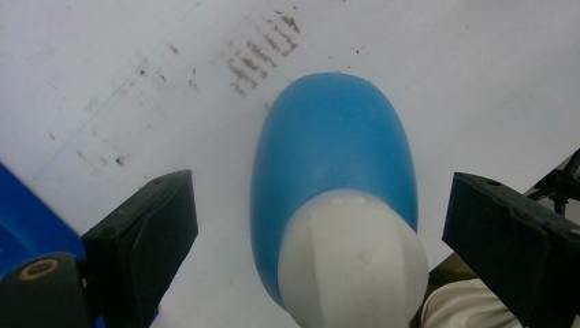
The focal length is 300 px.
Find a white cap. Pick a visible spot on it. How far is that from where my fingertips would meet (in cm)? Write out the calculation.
Where the fingertips would meet: at (315, 183), depth ≈ 11.4 cm
White cap: at (353, 269), depth ≈ 5.6 cm
Forward = object depth - fingertip depth = 5.6 - 11.4 = -5.8 cm
Right of the fingertips ≈ 0.2 cm
Down from the fingertips ≈ 1.3 cm
Distance = √(forward² + right² + down²) = √((-5.8)² + 0.2² + 1.3²) = 5.9 cm
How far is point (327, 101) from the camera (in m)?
0.088
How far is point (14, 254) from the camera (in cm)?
20.5
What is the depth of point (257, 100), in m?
0.243
